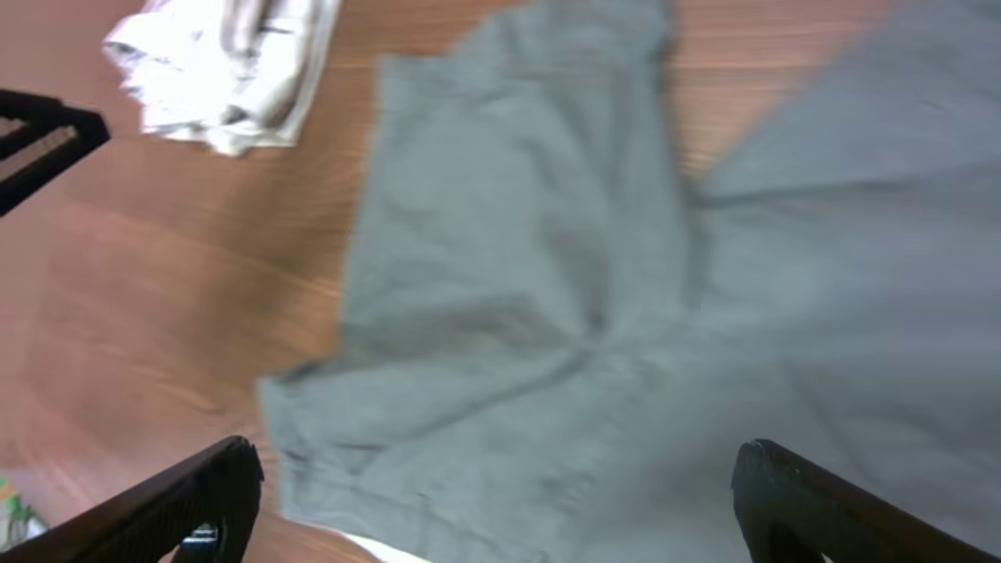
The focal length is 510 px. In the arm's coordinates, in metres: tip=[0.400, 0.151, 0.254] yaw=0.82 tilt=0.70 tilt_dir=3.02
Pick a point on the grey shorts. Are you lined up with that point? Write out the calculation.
Grey shorts: at (610, 322)
Going straight down, the gripper lands at: (677, 375)
Error right in the image ≈ -0.042 m
Error up in the image ≈ 0.035 m
Image right, in the arm's axes = (cos(yaw), sin(yaw)) = (cos(0.82), sin(0.82)) = (0.682, 0.731)
Image up, in the arm's axes = (-sin(yaw), cos(yaw)) = (-0.731, 0.682)
Move = error right · image right + error up · image up = -0.042 · (0.682, 0.731) + 0.035 · (-0.731, 0.682) = (-0.054, -0.007) m
New position = tip + move = (0.400, 0.151) + (-0.054, -0.007) = (0.346, 0.144) m
Distance to move = √((-0.054)² + (-0.007)²) = 0.054 m
Lined up (within 0.02 m)? 0.054 ≥ 0.02, so no
